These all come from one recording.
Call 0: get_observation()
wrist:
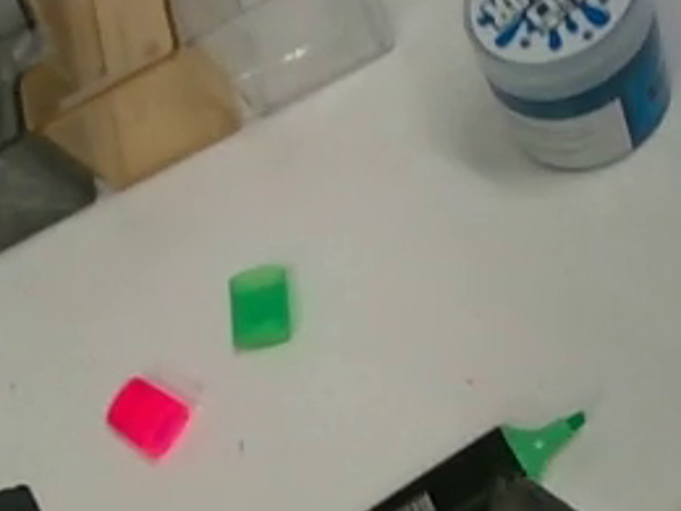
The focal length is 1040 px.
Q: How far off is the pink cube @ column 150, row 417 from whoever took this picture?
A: 43.7 cm
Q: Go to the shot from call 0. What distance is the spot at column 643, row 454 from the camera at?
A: 35.6 cm
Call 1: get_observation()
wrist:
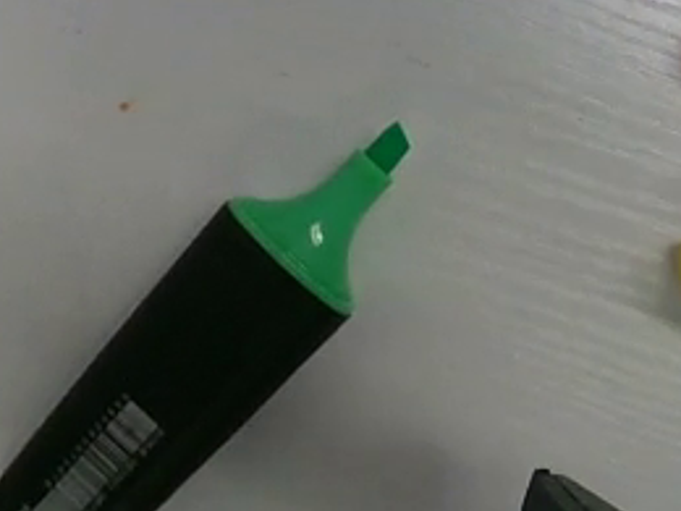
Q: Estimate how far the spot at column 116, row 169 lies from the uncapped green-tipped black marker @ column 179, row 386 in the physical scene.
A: 4.1 cm
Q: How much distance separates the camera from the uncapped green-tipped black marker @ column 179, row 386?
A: 16.9 cm
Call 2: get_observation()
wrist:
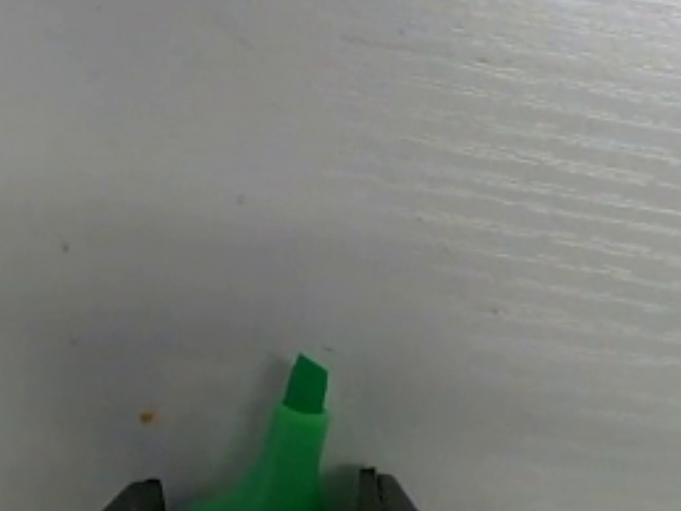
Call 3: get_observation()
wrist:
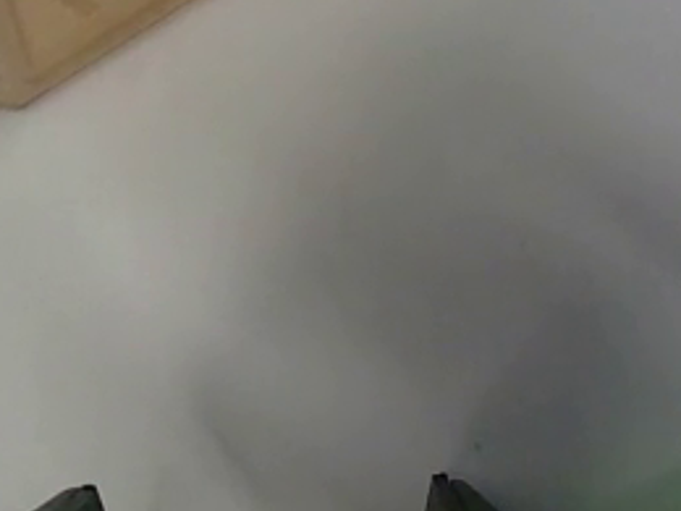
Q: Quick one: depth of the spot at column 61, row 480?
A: 18.4 cm
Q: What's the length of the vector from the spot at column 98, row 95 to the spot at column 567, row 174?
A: 8.1 cm
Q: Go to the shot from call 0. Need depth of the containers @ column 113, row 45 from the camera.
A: 55.9 cm
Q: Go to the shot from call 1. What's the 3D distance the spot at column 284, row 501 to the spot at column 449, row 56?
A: 8.2 cm
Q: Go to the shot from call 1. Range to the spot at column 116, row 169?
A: 18.1 cm
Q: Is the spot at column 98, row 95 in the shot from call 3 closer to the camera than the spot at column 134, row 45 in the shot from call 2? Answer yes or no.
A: no
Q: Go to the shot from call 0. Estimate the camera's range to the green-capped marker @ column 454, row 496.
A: 36.3 cm
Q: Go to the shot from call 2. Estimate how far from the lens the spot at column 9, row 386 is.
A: 14.8 cm
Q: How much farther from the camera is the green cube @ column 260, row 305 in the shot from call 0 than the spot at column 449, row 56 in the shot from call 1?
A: 26.3 cm
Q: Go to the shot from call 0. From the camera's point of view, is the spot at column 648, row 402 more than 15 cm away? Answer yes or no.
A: yes
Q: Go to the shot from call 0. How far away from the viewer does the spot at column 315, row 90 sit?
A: 48.9 cm
